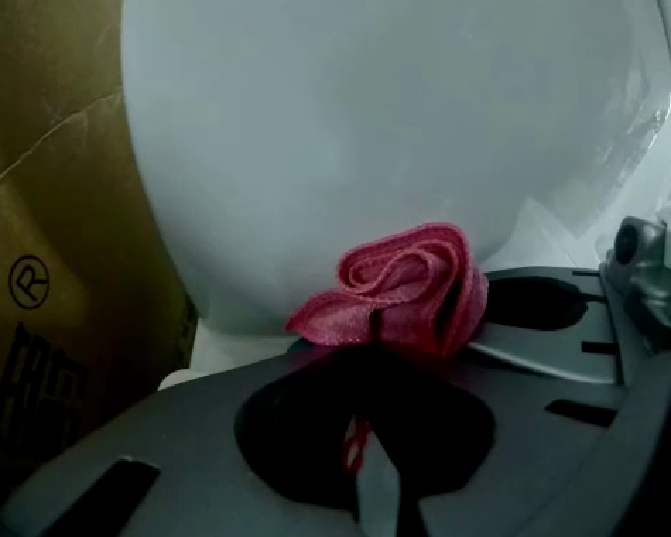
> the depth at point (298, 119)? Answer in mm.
Maybe 137 mm.
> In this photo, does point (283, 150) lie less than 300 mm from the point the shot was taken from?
yes
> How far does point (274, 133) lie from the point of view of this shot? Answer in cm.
I'd estimate 14.2 cm.
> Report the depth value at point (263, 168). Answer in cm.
It's about 15.4 cm away.
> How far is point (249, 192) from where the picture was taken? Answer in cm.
Looks like 16.1 cm.
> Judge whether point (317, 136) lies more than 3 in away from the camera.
yes
